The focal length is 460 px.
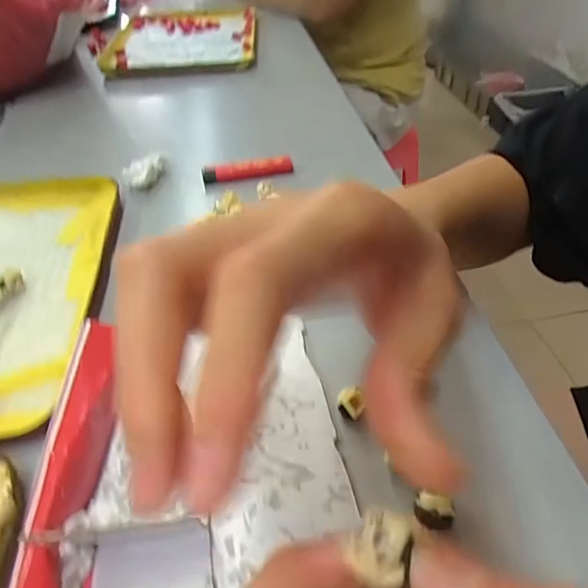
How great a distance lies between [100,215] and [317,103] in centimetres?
44.4

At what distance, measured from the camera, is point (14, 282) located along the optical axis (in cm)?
29.9

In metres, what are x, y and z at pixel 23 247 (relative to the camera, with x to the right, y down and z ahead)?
(-0.202, -0.035, 0.341)

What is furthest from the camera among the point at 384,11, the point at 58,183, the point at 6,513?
the point at 384,11

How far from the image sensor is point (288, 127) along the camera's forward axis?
0.729m

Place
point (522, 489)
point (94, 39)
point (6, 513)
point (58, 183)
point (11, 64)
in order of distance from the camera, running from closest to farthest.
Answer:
1. point (6, 513)
2. point (522, 489)
3. point (58, 183)
4. point (11, 64)
5. point (94, 39)

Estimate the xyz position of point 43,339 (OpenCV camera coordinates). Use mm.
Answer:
(-151, 28, 275)

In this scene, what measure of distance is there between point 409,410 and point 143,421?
0.186 ft

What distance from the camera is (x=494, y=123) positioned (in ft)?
6.726

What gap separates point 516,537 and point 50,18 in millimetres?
595

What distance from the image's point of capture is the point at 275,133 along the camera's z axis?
0.739 m

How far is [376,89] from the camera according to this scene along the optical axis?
0.887m

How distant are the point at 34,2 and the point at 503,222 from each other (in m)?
0.487

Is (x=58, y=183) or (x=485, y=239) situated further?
(x=58, y=183)

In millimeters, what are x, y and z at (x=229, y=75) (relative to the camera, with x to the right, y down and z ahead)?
(-82, -280, 585)

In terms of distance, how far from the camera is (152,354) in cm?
9.0

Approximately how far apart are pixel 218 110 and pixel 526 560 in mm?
633

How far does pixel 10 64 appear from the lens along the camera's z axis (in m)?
0.497

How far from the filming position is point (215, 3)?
0.863 m

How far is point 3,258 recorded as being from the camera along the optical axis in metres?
0.335

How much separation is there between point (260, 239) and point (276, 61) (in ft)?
2.002

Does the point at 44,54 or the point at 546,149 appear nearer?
the point at 546,149
